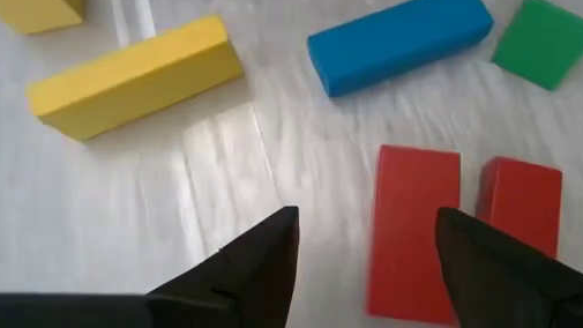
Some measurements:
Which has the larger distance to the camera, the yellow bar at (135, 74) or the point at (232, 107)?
point at (232, 107)
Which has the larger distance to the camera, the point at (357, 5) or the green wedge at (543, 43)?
point at (357, 5)
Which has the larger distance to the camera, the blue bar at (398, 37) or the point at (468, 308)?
blue bar at (398, 37)
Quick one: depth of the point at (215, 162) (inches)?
6.2
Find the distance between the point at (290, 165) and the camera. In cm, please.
15.4
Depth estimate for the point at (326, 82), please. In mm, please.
150
